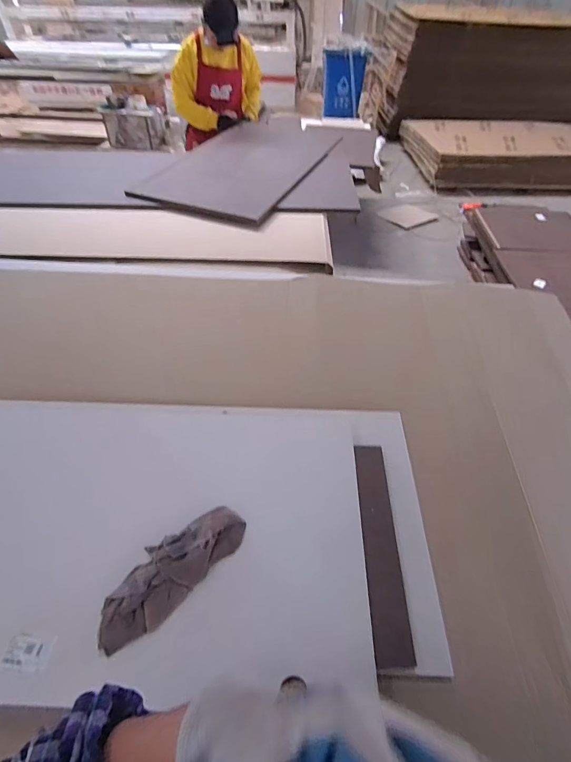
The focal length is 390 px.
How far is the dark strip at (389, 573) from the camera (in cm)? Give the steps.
Edges: (362, 445), (397, 672)
Physical size: about 35.4 cm
Size in the image = sqrt((397 - 362)^2 + (672 - 445)^2) = 230 px
Distance = focal length * physical size / size in the image = 390 * 35.4 / 230 = 60.0 cm
